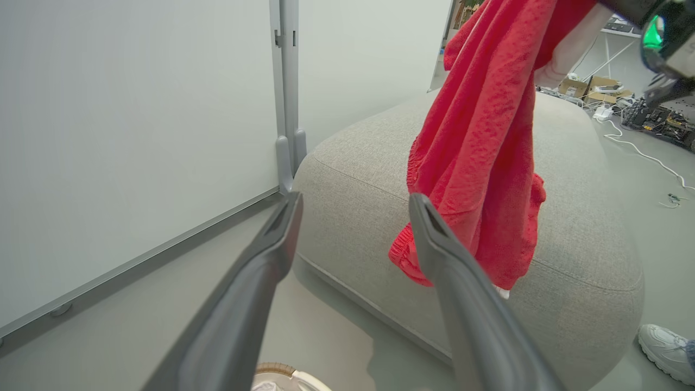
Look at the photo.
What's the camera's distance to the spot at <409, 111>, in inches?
In this image, the depth of the spot at <409, 111> is roughly 25.0 inches.
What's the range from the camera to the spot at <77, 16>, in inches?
The spot at <77, 16> is at a depth of 13.5 inches.
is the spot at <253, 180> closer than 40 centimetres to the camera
no
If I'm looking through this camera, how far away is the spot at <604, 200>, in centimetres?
From the viewpoint of this photo, the spot at <604, 200> is 39.6 centimetres away.
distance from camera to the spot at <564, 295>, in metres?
From the lens, the spot at <564, 295> is about 0.305 metres away.
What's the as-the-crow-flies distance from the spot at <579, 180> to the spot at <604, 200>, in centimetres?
As the crow flies, the spot at <579, 180> to the spot at <604, 200> is 5.0 centimetres.
